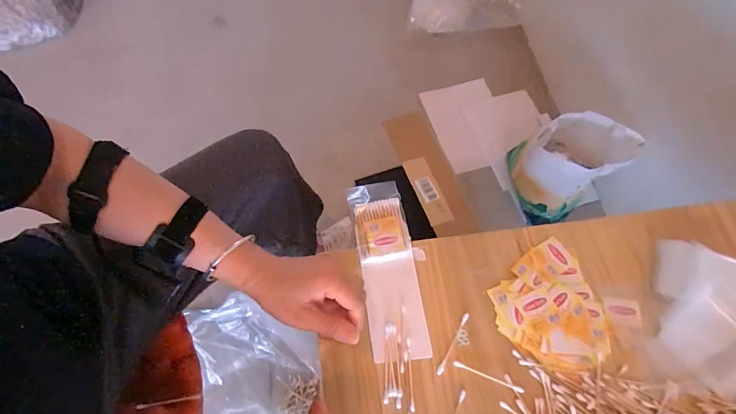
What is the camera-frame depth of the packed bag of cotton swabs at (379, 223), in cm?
49.0
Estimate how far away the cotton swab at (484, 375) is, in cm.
41.1
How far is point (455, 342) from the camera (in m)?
0.422
